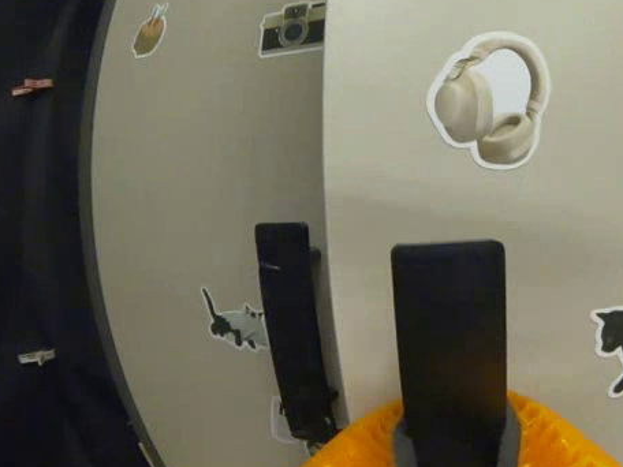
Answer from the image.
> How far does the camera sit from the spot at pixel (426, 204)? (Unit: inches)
5.2 inches.
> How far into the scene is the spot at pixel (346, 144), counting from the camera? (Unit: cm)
13.6 centimeters.
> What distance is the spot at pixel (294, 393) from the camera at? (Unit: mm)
190 millimeters.
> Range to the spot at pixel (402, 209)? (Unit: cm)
13.5 centimeters.
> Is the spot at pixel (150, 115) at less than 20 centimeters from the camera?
No.
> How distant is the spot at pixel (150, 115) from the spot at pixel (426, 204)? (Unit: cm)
19.0 centimeters.
